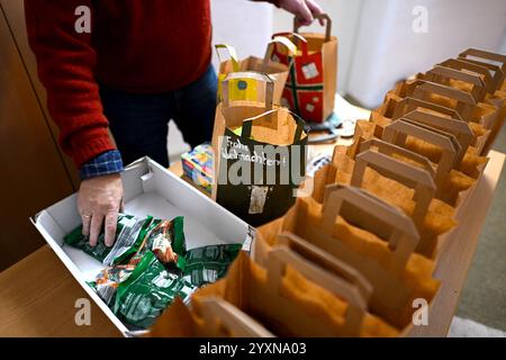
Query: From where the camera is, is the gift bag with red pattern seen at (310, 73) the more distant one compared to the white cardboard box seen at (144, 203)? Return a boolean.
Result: true
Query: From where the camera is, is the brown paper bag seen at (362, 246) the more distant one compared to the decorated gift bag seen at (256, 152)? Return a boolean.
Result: false
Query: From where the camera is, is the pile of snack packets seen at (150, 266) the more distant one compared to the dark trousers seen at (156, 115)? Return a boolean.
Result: false
